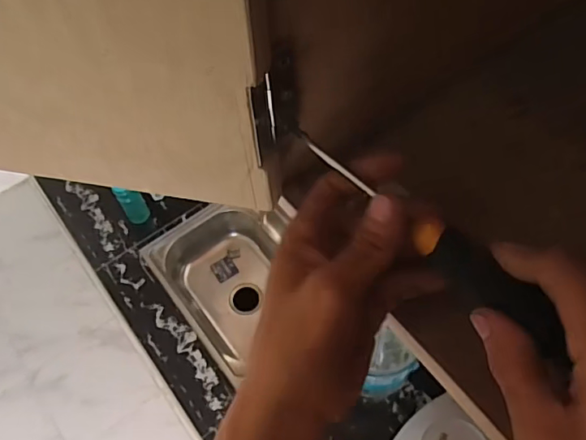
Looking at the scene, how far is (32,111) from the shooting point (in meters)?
0.310

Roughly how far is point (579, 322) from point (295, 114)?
0.184 m

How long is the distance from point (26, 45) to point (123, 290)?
4.984 ft

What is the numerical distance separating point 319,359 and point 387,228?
7.0 centimetres

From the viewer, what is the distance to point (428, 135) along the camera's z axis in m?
0.390

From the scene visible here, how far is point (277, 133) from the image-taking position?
313mm

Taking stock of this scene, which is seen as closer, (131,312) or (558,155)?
(558,155)

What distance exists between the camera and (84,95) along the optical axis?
287mm

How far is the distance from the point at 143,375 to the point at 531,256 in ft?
8.289

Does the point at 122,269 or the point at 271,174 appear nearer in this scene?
the point at 271,174

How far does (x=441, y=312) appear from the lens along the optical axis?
0.304 m

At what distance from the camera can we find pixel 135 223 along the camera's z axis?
71.63 inches

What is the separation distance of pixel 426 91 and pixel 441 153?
59mm

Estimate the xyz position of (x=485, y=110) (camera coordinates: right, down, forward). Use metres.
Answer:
(0.147, -0.084, 0.402)

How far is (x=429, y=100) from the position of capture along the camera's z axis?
0.406 meters

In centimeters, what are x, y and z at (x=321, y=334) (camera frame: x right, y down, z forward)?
(1.4, 5.4, 24.8)

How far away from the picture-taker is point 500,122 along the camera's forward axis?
394 mm

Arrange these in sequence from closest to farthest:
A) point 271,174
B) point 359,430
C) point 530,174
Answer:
point 271,174 → point 530,174 → point 359,430

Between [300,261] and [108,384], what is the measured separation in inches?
95.63

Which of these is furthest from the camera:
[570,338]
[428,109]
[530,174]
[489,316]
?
[428,109]

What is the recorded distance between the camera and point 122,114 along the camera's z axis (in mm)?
291

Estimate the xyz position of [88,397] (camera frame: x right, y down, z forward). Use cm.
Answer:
(-92.5, 80.4, 239.0)

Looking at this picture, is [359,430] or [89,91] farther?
[359,430]
